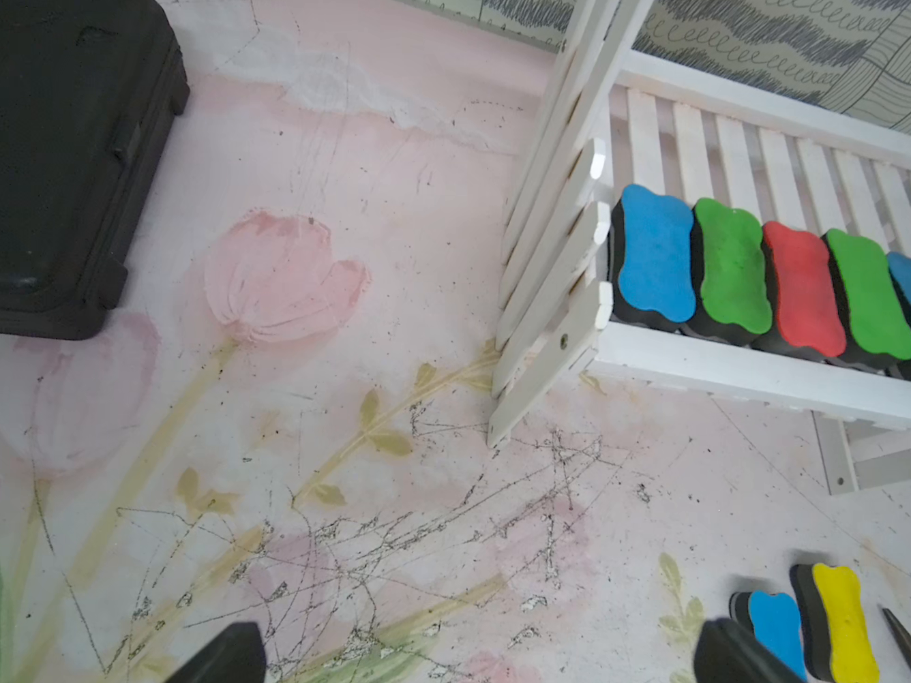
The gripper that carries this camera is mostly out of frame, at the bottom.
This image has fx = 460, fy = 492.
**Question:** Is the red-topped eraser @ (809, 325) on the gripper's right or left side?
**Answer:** right

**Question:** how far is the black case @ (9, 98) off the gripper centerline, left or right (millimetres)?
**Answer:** 274 millimetres to the left

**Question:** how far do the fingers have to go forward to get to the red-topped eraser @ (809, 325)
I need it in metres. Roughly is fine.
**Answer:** 0.14 metres

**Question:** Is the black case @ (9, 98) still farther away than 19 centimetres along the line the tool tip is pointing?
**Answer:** yep

